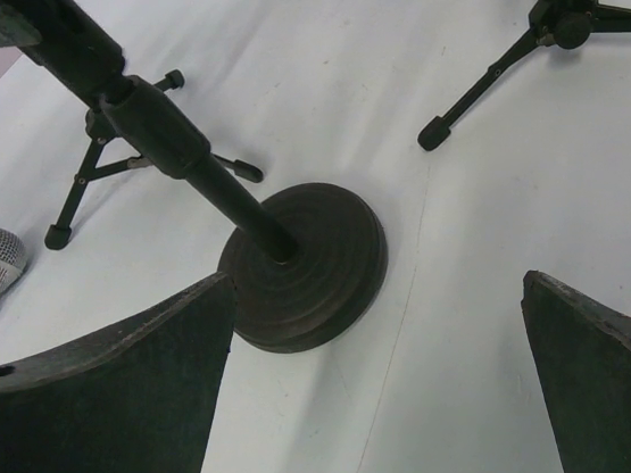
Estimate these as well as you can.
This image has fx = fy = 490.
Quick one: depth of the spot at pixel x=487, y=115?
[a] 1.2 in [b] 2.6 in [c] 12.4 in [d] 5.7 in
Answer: c
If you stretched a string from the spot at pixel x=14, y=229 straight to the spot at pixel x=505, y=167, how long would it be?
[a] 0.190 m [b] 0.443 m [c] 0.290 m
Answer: b
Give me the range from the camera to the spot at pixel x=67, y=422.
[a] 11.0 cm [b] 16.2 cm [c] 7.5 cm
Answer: c
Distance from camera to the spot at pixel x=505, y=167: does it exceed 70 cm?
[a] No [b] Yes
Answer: a
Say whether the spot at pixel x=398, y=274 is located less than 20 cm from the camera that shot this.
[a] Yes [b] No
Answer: b
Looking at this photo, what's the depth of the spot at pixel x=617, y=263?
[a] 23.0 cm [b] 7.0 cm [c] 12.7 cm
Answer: a
